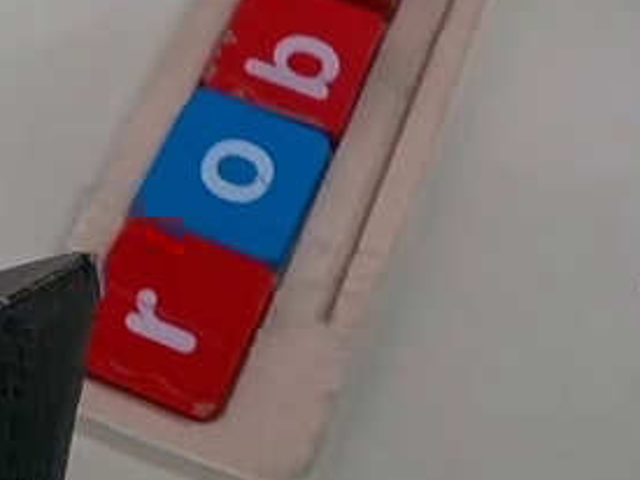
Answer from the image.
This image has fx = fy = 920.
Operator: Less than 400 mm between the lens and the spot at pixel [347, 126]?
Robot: Yes
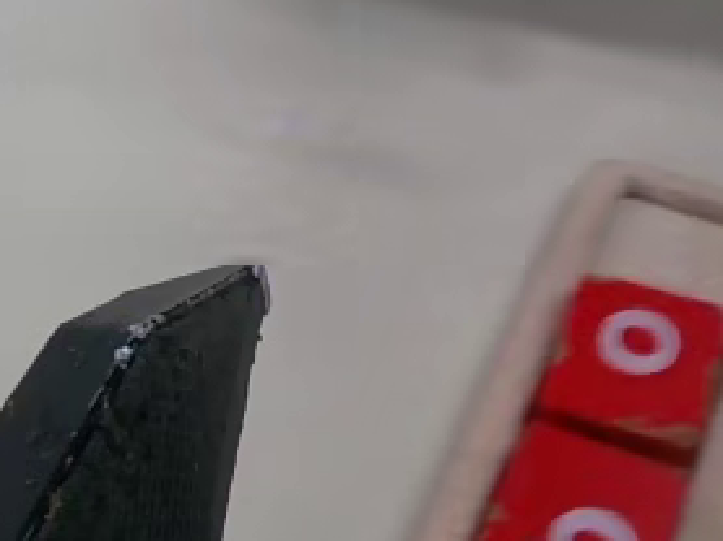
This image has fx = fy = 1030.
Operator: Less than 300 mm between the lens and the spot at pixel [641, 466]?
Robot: Yes
